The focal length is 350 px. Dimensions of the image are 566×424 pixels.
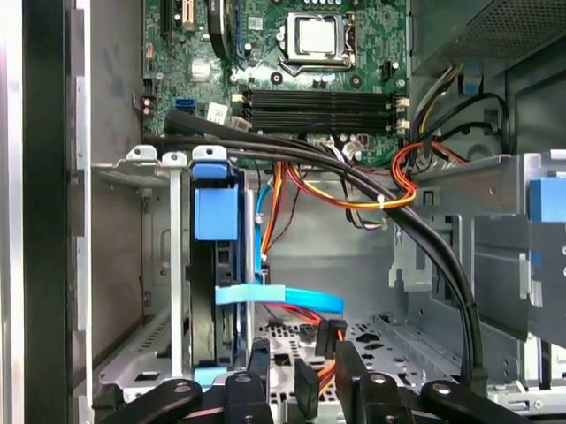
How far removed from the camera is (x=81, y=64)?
16.6 centimetres

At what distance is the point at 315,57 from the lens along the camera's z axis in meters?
0.32

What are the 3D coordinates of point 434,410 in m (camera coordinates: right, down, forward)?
(0.044, 0.057, 0.101)

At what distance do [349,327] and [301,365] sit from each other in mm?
173

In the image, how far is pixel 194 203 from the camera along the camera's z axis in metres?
0.18

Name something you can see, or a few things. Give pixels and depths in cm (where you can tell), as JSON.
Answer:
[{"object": "light blue data cable", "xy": [279, 297]}, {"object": "disk", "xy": [217, 221], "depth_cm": 18.0}]

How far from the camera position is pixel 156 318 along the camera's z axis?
29.1 cm

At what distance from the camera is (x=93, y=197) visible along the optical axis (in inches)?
8.76

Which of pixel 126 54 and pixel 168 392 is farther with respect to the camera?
pixel 126 54

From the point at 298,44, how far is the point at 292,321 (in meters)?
0.26

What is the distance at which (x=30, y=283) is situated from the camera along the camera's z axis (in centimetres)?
15.7

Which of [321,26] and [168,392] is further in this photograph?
[321,26]

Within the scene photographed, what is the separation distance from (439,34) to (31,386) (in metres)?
0.37

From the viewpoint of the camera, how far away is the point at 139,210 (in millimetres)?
318

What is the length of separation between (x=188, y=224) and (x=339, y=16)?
257 millimetres

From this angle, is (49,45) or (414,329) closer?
(49,45)

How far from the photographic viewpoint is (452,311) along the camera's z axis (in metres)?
0.26

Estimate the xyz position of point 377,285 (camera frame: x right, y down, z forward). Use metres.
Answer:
(0.094, 0.070, 0.351)
